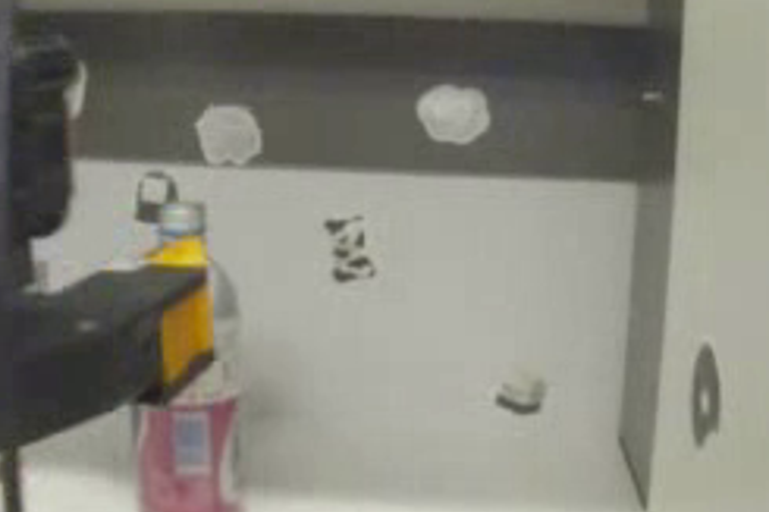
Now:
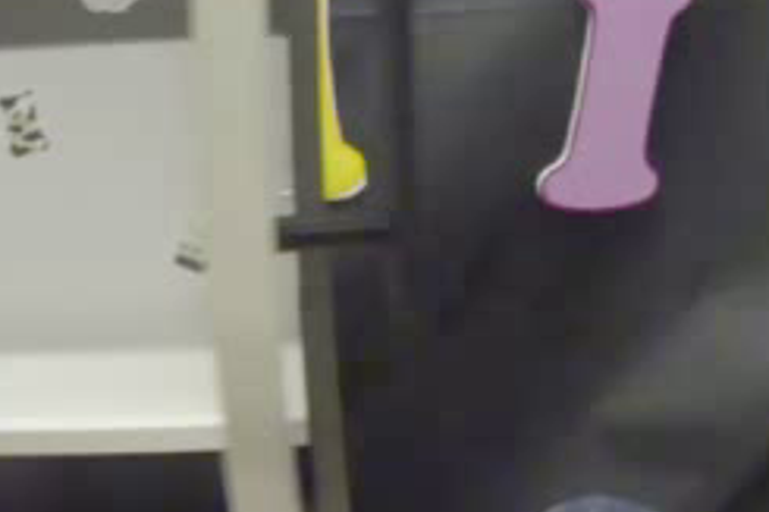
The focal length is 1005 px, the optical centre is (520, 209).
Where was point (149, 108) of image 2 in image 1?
[493, 244]
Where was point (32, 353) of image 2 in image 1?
[365, 501]
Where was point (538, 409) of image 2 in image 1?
out of view
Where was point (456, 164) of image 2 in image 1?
out of view
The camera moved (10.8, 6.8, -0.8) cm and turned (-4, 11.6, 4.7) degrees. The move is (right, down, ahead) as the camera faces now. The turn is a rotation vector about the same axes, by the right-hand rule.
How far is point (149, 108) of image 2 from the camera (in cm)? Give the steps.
Match in image 1: (493, 244)
Lens distortion: too large to triangulate
Depth ≈ 66.8 cm
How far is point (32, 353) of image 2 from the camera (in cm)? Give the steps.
Match in image 1: (365, 501)
Lens distortion: too large to triangulate
Depth ≈ 56.2 cm
